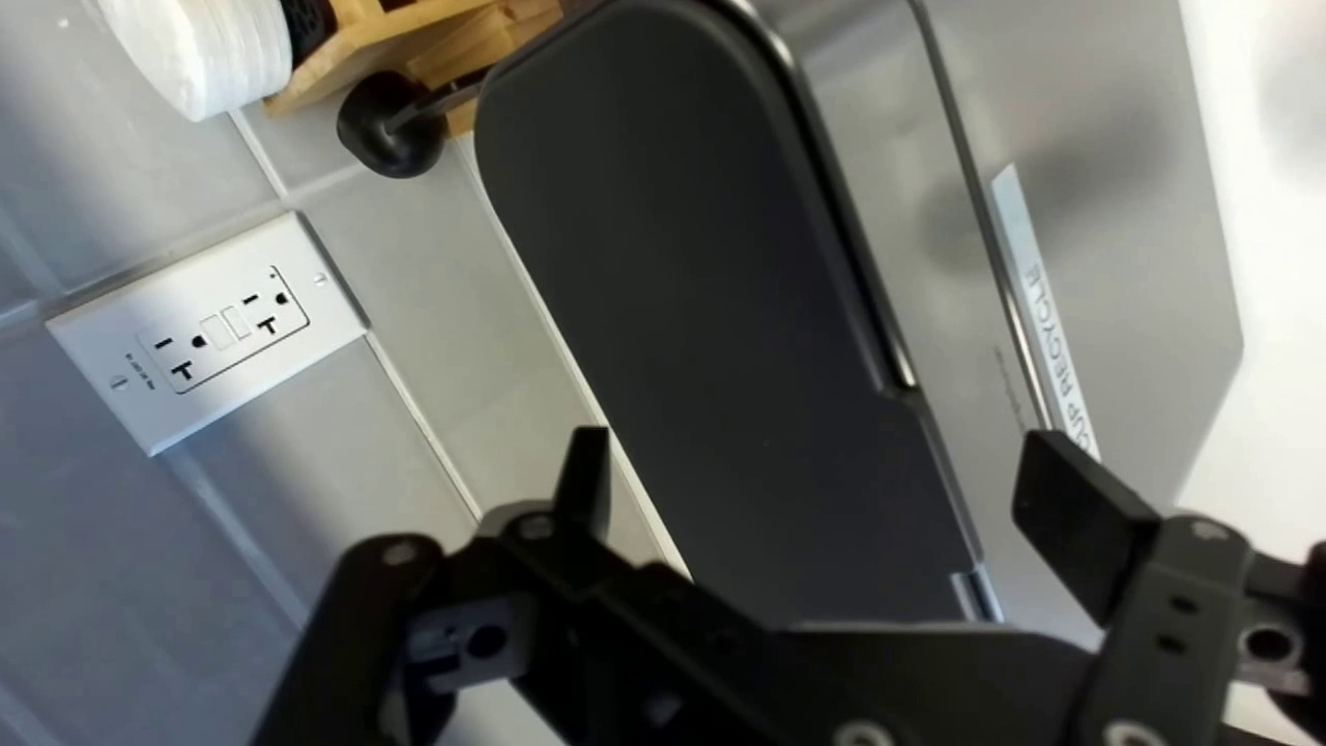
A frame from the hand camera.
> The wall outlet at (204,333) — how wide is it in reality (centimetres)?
6.8 centimetres.
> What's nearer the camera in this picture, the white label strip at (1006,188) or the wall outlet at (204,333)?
The white label strip.
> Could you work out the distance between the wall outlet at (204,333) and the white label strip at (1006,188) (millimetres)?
339 millimetres.
